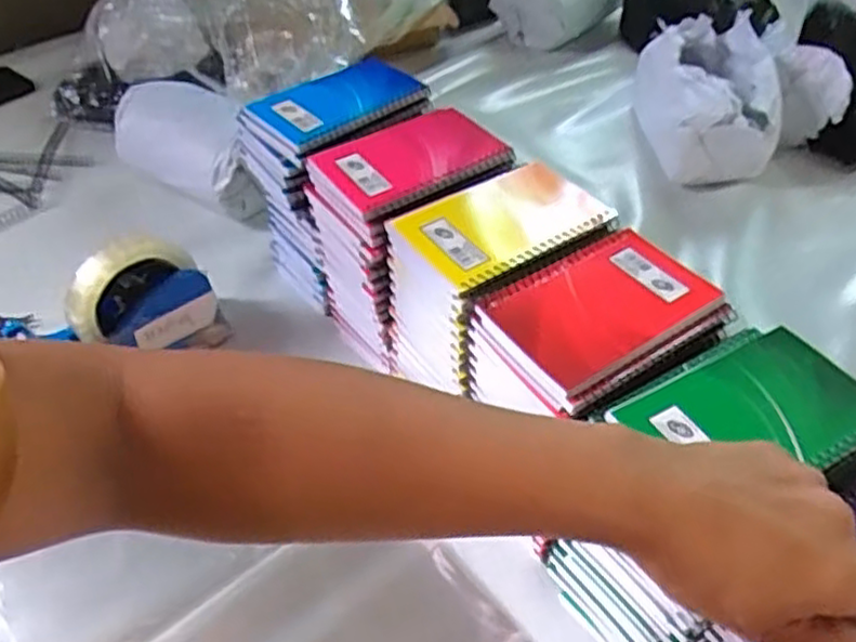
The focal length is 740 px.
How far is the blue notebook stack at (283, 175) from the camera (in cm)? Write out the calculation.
Endpoints: (390, 64), (284, 278)
True span: about 21.3 cm
Apparent span = sqrt((390 - 284)^2 + (278 - 64)^2) = 239 px
Depth = focal length * true span / apparent span = 740 * 21.3 / 239 = 65.9 cm
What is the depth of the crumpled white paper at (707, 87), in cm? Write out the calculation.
Endpoints: (702, 14), (702, 186)
True span: about 19.8 cm
Apparent span = 186 - 14 = 172 px
Depth = focal length * true span / apparent span = 740 * 19.8 / 172 = 85.2 cm
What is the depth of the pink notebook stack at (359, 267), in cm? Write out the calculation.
Endpoints: (472, 119), (344, 333)
True span: about 20.4 cm
Apparent span = sqrt((472 - 344)^2 + (333 - 119)^2) = 249 px
Depth = focal length * true span / apparent span = 740 * 20.4 / 249 = 60.6 cm
